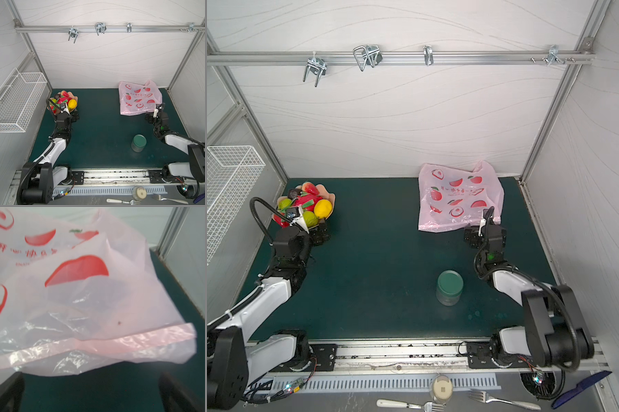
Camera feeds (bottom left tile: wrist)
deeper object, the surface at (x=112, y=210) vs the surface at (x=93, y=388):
The surface at (x=112, y=210).
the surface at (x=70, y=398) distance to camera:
19 centimetres.
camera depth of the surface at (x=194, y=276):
39 centimetres.
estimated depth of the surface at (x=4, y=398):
7 centimetres.
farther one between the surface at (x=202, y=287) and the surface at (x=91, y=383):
The surface at (x=202, y=287).
